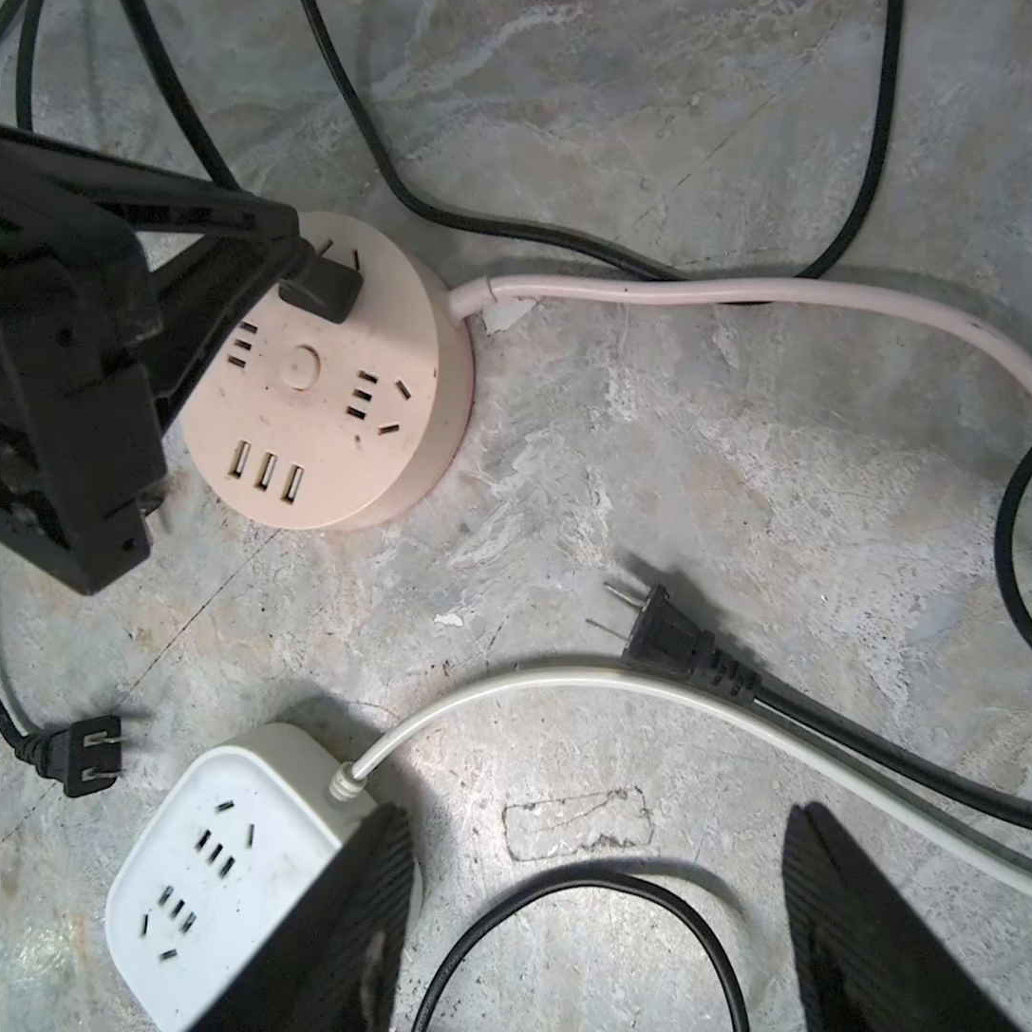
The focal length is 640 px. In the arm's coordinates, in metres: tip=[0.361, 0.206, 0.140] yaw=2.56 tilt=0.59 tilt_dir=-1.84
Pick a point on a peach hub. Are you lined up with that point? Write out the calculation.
Peach hub: at (340, 430)
Going straight down, the gripper lands at: (665, 675)
Gap right in the image ≈ -0.112 m
Gap up in the image ≈ 0.079 m
Image right, in the arm's axes = (cos(yaw), sin(yaw)) = (cos(2.56), sin(2.56)) = (-0.836, 0.549)
Image up, in the arm's axes = (-sin(yaw), cos(yaw)) = (-0.549, -0.836)
Move = gap right · image right + gap up · image up = -0.112 · (-0.836, 0.549) + 0.079 · (-0.549, -0.836) = (0.050, -0.128) m
Target = tip + move = (0.361, 0.206) + (0.050, -0.128) = (0.411, 0.078) m
Distance to move = √(0.050² + (-0.128)²) = 0.137 m
Lined up (within 0.02 m)? 0.137 ≥ 0.02, so no
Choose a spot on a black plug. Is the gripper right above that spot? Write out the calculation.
Black plug: at (322, 290)
Going straight down, the gripper lands at: (665, 675)
Gap right in the image ≈ -0.113 m
Gap up in the image ≈ 0.122 m
Image right, in the arm's axes = (cos(yaw), sin(yaw)) = (cos(2.56), sin(2.56)) = (-0.836, 0.549)
Image up, in the arm's axes = (-sin(yaw), cos(yaw)) = (-0.549, -0.836)
Move = gap right · image right + gap up · image up = -0.113 · (-0.836, 0.549) + 0.122 · (-0.549, -0.836) = (0.027, -0.164) m
Target = tip + move = (0.361, 0.206) + (0.027, -0.164) = (0.388, 0.042) m
Distance to move = √(0.027² + (-0.164)²) = 0.166 m
Lined up (within 0.02 m)? 0.166 ≥ 0.02, so no
